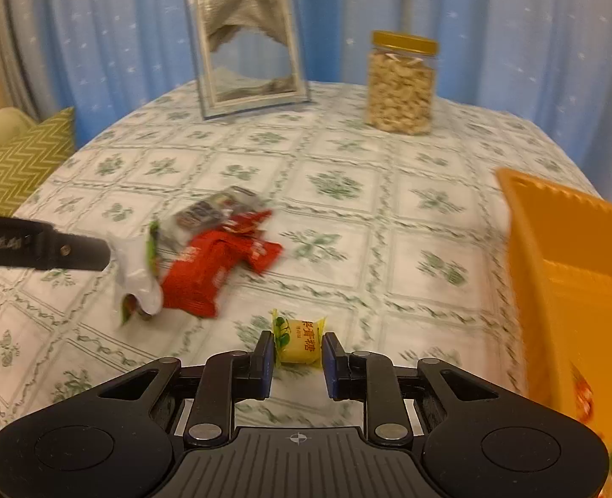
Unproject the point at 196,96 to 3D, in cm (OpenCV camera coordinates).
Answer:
(-21.5, -30.6, 55.9)

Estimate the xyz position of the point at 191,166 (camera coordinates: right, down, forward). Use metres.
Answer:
(-0.130, -0.095, 0.339)

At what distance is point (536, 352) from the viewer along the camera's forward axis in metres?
0.13

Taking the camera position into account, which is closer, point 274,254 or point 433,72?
point 274,254

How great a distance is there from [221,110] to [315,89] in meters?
0.23

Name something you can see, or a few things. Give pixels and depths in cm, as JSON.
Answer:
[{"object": "orange bin", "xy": [554, 242], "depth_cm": 21.4}, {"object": "yellow candy", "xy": [300, 340], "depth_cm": 13.9}]

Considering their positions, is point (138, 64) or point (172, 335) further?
point (138, 64)

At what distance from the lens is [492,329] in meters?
0.18

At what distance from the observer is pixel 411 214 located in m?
0.27

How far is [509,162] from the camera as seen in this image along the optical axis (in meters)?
0.36

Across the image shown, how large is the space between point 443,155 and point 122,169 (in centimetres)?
40.2

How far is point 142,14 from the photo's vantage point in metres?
0.61

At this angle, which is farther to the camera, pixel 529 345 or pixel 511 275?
pixel 511 275

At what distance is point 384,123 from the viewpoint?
0.41 metres

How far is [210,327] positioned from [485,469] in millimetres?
173

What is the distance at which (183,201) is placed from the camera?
29.0cm

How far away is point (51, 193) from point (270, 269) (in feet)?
1.13

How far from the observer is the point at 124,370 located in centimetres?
16.1
